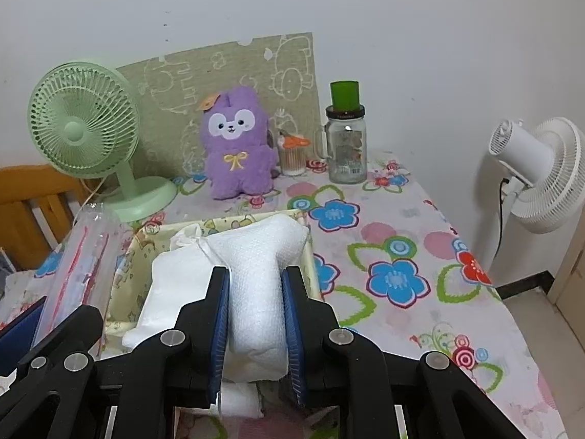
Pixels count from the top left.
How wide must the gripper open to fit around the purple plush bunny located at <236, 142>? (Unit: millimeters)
127 millimeters
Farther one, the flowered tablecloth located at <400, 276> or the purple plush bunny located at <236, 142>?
the purple plush bunny
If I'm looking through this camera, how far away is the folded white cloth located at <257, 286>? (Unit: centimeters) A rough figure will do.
12 centimeters
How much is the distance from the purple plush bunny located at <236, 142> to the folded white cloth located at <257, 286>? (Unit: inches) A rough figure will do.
19 inches
